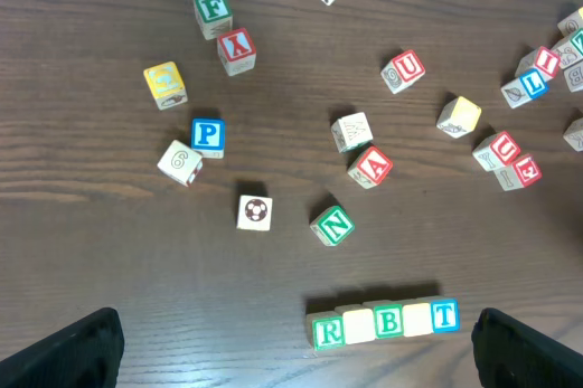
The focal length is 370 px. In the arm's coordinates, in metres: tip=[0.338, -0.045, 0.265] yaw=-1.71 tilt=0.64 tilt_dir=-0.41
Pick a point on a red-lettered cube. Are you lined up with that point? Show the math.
Red-lettered cube: at (236, 49)
Spot straight below the gripper: (237, 278)
Offset right in the image ~ -0.012 m
Offset up in the image ~ 0.221 m
Image right, in the arm's axes = (cos(yaw), sin(yaw)) = (cos(-1.71), sin(-1.71)) = (-0.139, -0.990)
Image up, in the arm's axes = (-sin(yaw), cos(yaw)) = (0.990, -0.139)
Move = offset right * image right + offset up * image up = -0.012 * (-0.139, -0.990) + 0.221 * (0.990, -0.139) = (0.220, -0.019) m
Target = tip + move = (0.338, -0.045) + (0.220, -0.019) = (0.558, -0.064) m
Length of the move = sqrt(0.220**2 + (-0.019)**2) = 0.221 m
Lined up (within 0.02 m)? 0.221 >= 0.02, so no
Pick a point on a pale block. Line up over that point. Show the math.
Pale block: at (255, 206)
Spot straight below the gripper: (237, 278)
Offset right in the image ~ 0.013 m
Offset up in the image ~ 0.067 m
Image right, in the arm's axes = (cos(yaw), sin(yaw)) = (cos(-1.71), sin(-1.71)) = (-0.139, -0.990)
Image up, in the arm's axes = (-sin(yaw), cos(yaw)) = (0.990, -0.139)
Move = offset right * image right + offset up * image up = 0.013 * (-0.139, -0.990) + 0.067 * (0.990, -0.139) = (0.065, -0.022) m
Target = tip + move = (0.338, -0.045) + (0.065, -0.022) = (0.403, -0.067) m
Length of the move = sqrt(0.065**2 + (-0.022)**2) = 0.069 m
Already lined up (within 0.02 m)? 0.069 >= 0.02, so no
